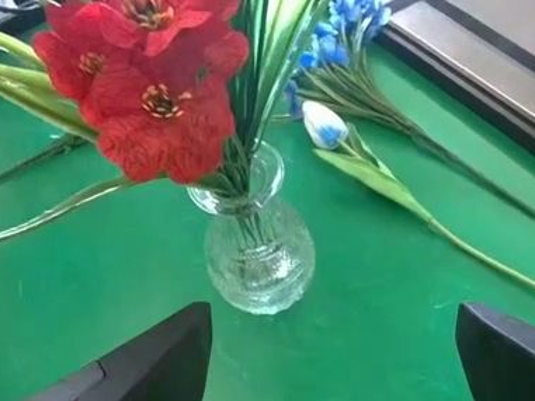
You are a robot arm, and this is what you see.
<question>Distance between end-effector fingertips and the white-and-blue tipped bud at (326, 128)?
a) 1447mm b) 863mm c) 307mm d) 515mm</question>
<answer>c)</answer>
